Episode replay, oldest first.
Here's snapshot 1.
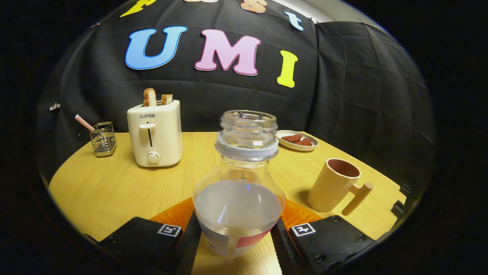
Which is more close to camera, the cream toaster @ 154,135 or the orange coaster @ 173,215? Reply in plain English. The orange coaster, I think.
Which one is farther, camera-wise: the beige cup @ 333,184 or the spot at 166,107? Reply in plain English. The spot at 166,107 is further.
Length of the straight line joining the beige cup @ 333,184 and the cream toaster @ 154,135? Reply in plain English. Straight line: 359mm.
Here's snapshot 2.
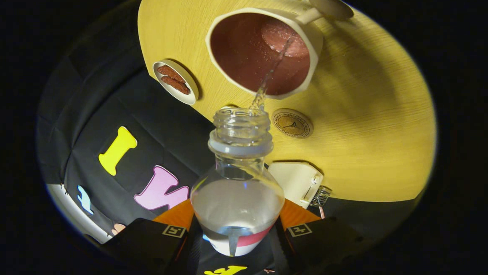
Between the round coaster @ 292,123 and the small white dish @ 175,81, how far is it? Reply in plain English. ~382mm
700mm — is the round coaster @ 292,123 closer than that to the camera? yes
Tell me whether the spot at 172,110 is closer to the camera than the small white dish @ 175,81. no
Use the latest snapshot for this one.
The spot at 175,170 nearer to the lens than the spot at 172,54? no
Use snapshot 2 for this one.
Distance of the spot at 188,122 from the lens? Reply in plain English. It's about 658mm away.
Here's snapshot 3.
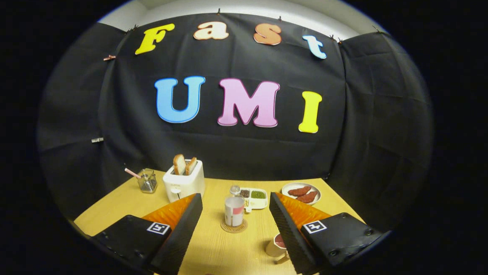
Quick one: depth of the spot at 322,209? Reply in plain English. I'd estimate 456mm.
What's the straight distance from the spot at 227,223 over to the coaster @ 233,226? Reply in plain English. Around 27mm.
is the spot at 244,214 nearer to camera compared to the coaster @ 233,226 no
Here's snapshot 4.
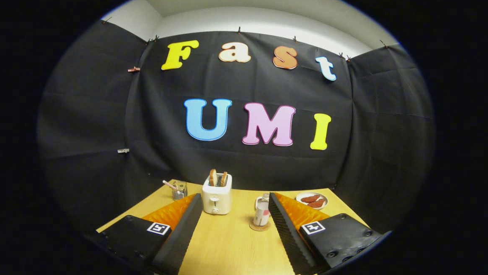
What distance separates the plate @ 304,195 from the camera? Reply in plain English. Maybe 720mm.
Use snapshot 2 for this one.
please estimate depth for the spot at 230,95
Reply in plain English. 339mm.
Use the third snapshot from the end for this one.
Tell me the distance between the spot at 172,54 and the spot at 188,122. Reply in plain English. It's about 428mm.
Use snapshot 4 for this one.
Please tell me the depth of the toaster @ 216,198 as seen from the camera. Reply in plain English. About 508mm.
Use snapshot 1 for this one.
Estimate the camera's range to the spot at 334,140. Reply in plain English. The depth is 930mm.
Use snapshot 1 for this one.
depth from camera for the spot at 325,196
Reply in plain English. I'd estimate 196mm.
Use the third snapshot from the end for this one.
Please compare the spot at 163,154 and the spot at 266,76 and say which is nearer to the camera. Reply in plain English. It looks like the spot at 266,76 is nearer.
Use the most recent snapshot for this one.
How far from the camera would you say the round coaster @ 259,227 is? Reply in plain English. The camera is 449mm from the round coaster @ 259,227.
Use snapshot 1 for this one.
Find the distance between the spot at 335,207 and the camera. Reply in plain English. I'd say 204mm.
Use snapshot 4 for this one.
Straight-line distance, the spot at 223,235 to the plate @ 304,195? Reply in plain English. Just about 558mm.
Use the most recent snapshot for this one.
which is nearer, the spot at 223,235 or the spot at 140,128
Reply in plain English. The spot at 223,235 is in front.
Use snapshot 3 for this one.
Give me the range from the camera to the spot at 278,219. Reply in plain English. Estimated at 101mm.
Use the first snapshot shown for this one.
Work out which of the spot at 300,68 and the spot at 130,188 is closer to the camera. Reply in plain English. That would be the spot at 130,188.
